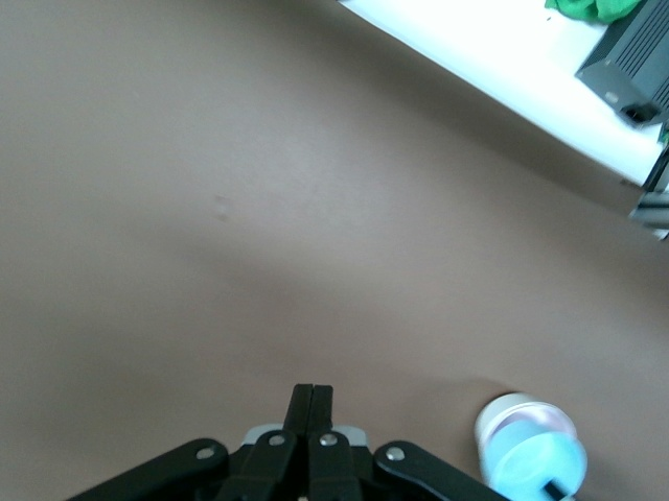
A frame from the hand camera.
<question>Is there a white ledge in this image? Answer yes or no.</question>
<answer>Yes.</answer>
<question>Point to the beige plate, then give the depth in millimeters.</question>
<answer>This image doesn't seem to have a beige plate in it.</answer>
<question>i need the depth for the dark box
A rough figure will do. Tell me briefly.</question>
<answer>Depth: 463 millimetres.</answer>
